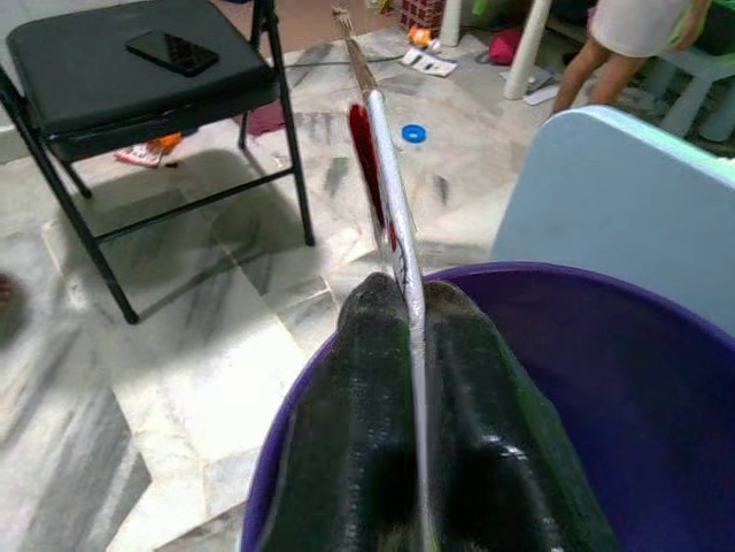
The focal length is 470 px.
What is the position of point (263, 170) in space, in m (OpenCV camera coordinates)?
(-0.278, -0.269, 1.287)

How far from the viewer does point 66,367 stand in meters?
0.905

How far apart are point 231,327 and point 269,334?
0.271 feet

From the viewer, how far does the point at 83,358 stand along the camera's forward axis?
0.917m

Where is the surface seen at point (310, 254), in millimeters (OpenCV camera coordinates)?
(-127, -33, 1098)

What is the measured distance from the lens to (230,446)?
2.646ft

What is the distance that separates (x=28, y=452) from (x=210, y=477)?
1.068ft

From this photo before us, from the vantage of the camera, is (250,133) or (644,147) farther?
(250,133)

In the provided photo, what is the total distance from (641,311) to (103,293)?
104.0cm

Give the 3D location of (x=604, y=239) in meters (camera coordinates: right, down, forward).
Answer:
(0.171, -0.021, 0.334)

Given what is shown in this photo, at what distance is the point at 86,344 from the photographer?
0.935 m

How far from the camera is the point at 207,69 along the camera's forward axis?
842 millimetres

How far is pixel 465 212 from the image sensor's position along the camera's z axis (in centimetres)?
121.2

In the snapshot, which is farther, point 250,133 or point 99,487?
point 250,133

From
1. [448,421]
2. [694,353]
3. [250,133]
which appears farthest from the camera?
[250,133]

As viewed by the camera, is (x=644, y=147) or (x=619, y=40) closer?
(x=644, y=147)

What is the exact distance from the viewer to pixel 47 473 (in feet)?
2.585

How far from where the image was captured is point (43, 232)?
111.9 centimetres

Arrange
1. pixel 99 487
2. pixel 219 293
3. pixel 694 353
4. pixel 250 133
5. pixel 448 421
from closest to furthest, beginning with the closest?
pixel 448 421
pixel 694 353
pixel 99 487
pixel 219 293
pixel 250 133

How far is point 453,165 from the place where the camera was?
133.8 centimetres

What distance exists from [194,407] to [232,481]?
15.5 centimetres

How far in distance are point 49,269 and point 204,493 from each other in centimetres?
64.6

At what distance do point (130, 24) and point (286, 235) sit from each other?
52.4 cm
